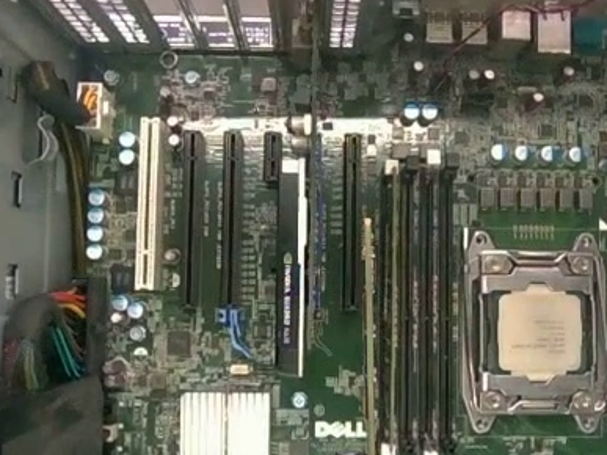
- Q: distance between point <301, 231> and the silver processor at <537, 331>? [meters]
- The real-world distance between point <301, 231> and the silver processor at <537, 331> is approximately 0.141 meters.
- What depth does the camera see the silver processor at <537, 331> at? [meters]
- From where the picture was taken, the silver processor at <537, 331> is about 0.308 meters away.
- I'd like the distance from the camera to point <534, 408>. [meters]
- The range from the camera to point <534, 408> is 0.307 meters.
- Looking at this photo, is point <32, 333> or point <458, 176> farther from where the picture was taken?
- Depth comparison of point <32, 333> and point <458, 176>: the farther is point <458, 176>.
- Depth to point <535, 40>, please. [meters]
- Point <535, 40> has a depth from the camera of 0.302 meters.
- Which has the lower depth value, point <433, 270> or point <301, 231>?
- Of point <433, 270> and point <301, 231>, the one in front from the camera's view is point <301, 231>.
- How far away from the viewer does point <93, 347> sit? [meters]
- Looking through the camera, point <93, 347> is about 0.298 meters away.
- Q: distance between point <458, 176> and point <93, 347>? [meters]
- The straight-line distance between point <458, 176> and point <93, 347> is 0.201 meters.
